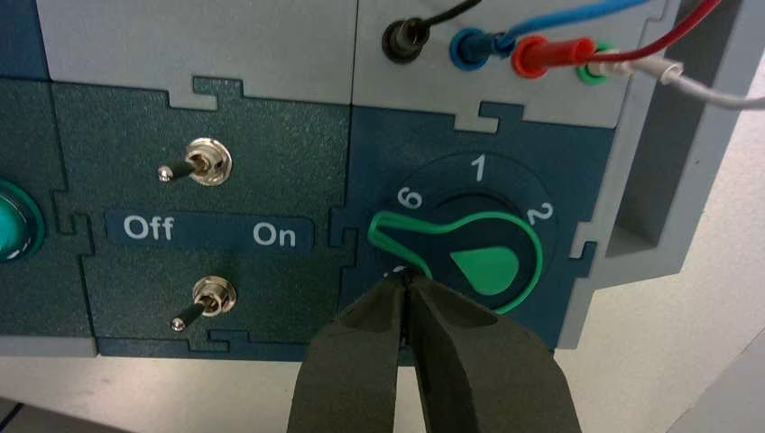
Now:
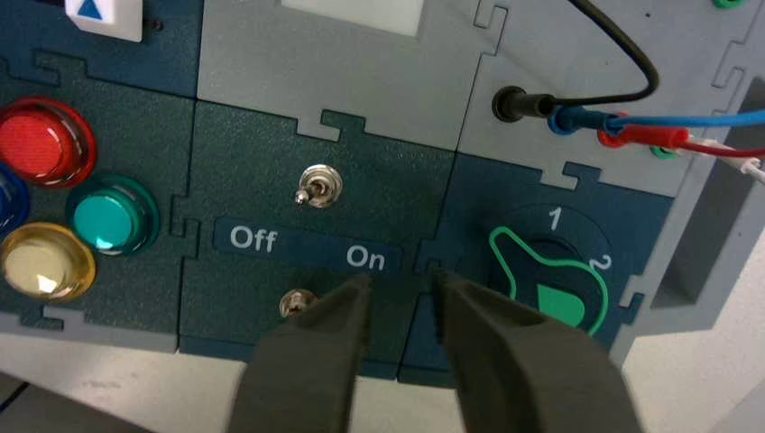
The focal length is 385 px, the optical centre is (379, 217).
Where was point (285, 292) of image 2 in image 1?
[196, 281]
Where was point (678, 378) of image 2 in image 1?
[674, 328]
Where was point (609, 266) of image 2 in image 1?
[550, 215]
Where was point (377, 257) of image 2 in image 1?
[286, 233]
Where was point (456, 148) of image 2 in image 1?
[351, 101]
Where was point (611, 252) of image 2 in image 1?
[550, 199]
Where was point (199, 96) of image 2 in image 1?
[53, 77]
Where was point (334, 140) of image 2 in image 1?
[212, 109]
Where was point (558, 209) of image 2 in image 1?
[481, 157]
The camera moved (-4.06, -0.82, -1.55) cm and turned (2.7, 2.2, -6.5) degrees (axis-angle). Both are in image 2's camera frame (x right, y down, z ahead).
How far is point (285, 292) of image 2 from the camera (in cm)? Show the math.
In image 1: (196, 281)
Lens distortion: small
With the camera's turn undone = (196, 281) rotated by (-2.7, -2.2, 6.5) degrees = (169, 279)
Shift in x = 169 - 285 = -116 px
Pixels from centre = 169 - 379 = -210 px
Depth = (focal length * move right - pixels from centre * move ahead) / shift = (385 * (-4.06) - (-210) * (-1.55)) / (-116) = (-1563.1 - 325.5) / (-116) = -1888.6 / (-116) = 16.3 cm
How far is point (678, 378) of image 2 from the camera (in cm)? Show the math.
In image 1: (674, 328)
Lens distortion: small
With the camera's turn undone = (674, 328) rotated by (-2.7, -2.2, 6.5) degrees = (641, 376)
Shift in x = 641 - 678 = -37 px
Pixels from centre = 641 - 379 = 262 px
Depth = (focal length * move right - pixels from centre * move ahead) / shift = (385 * (-4.06) - 262 * (-1.55)) / (-37) = (-1563.1 - (-406.1)) / (-37) = -1157 / (-37) = 31.3 cm
